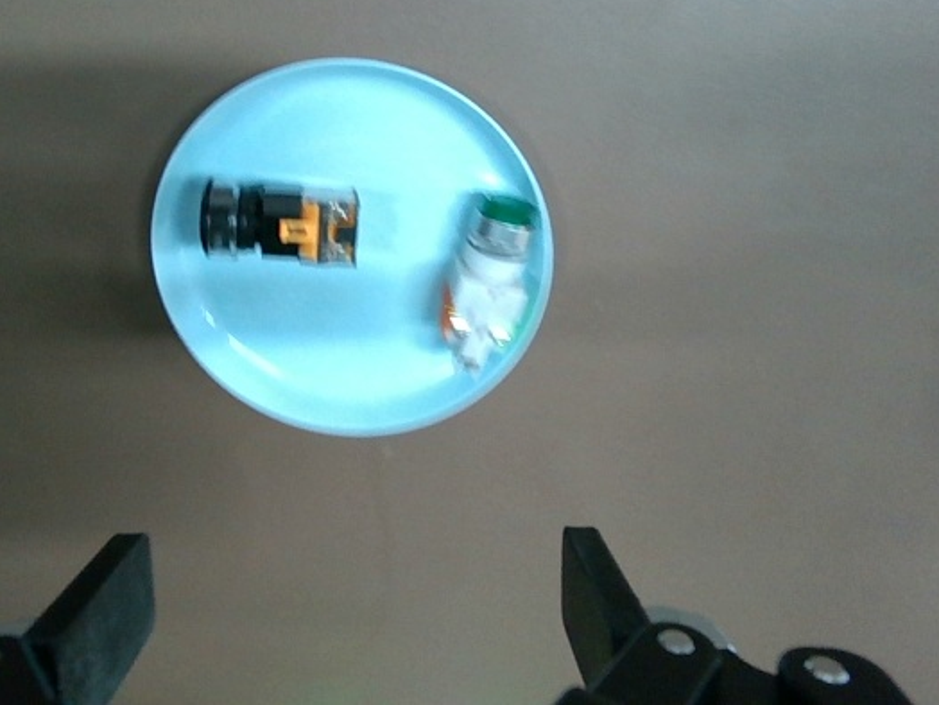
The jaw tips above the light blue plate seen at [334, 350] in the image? no
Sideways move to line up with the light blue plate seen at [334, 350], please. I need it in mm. 27 mm to the left
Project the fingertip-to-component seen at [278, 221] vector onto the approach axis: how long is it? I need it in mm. 140 mm
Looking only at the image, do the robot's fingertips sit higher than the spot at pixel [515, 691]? yes
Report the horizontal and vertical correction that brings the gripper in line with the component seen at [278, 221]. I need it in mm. 44 mm to the left, 76 mm up
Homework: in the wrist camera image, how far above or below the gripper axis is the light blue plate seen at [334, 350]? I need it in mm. 10 mm up
